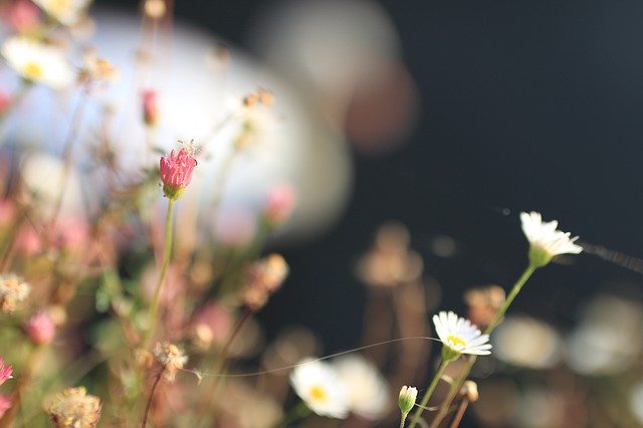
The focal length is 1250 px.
required jaw opening for the pink flower head @ (177, 172):
0.4 inches
the pink flower head @ (177, 172) longest dimension:
0.6 inches
the thin stem @ (163, 272) depth estimate:
14.4 inches
the pink flower head @ (177, 172) camera depth:
14.2 inches
